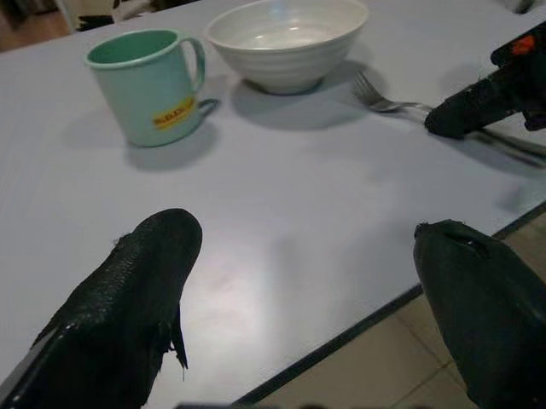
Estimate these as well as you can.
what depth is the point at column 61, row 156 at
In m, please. 0.323 metres
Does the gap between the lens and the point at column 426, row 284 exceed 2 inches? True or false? true
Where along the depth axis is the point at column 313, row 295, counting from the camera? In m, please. 0.195 metres
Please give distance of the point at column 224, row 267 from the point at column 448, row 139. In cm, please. 20.1 centimetres
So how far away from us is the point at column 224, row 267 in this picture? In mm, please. 215 millimetres
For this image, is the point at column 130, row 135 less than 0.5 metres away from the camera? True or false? true
